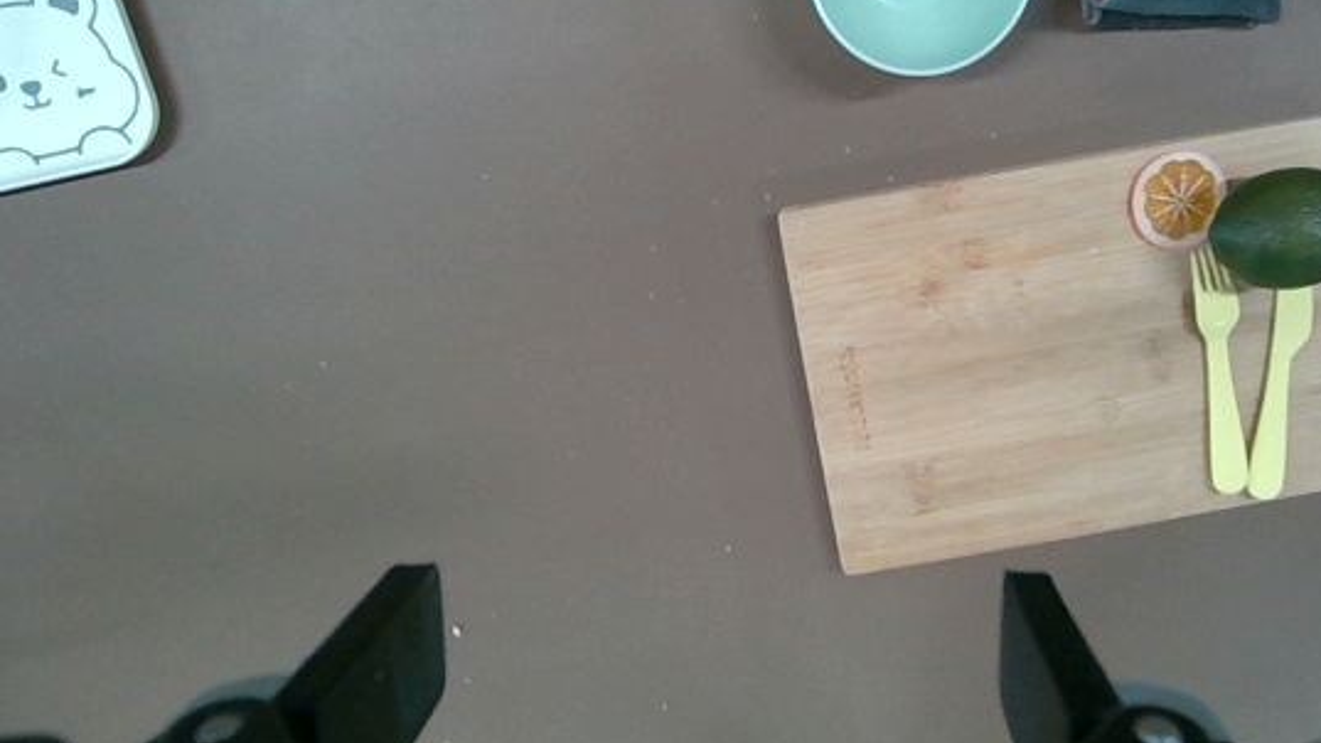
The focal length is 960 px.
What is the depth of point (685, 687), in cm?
63.3
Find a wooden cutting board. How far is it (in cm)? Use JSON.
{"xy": [1002, 348], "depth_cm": 57.5}
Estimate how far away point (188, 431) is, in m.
0.593
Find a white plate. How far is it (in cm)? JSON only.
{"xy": [79, 109], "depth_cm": 55.0}
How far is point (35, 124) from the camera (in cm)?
55.2
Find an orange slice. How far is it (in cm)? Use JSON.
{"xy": [1177, 193], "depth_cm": 55.3}
